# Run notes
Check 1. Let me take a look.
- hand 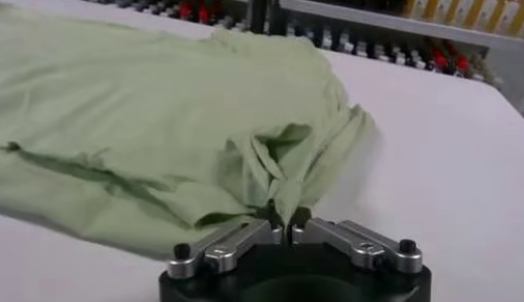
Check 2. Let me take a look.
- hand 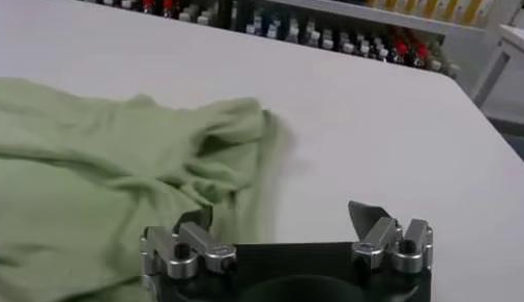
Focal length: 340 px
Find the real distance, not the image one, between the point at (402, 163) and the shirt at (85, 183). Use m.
~0.297m.
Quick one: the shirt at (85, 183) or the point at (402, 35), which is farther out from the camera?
The point at (402, 35).
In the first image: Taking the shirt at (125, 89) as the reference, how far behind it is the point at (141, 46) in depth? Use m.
~0.091m.
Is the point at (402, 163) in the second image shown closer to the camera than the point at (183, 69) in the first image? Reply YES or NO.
YES.
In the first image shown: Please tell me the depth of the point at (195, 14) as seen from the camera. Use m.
~1.335m.
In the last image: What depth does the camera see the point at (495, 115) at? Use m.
~2.026m.
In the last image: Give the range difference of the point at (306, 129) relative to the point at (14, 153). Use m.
~0.099m.
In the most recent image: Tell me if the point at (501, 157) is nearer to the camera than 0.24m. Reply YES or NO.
NO.
